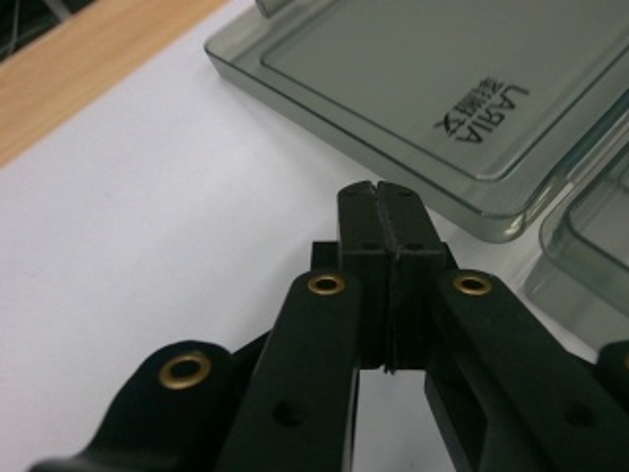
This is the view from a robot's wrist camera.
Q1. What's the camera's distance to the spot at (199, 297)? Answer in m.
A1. around 0.131 m

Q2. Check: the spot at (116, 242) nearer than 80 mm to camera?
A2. no

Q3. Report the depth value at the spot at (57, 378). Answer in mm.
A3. around 129 mm

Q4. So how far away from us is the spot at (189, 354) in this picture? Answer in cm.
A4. around 6.6 cm

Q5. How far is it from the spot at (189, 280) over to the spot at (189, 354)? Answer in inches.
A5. around 2.8 in

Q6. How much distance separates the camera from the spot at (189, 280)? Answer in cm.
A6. around 13.5 cm

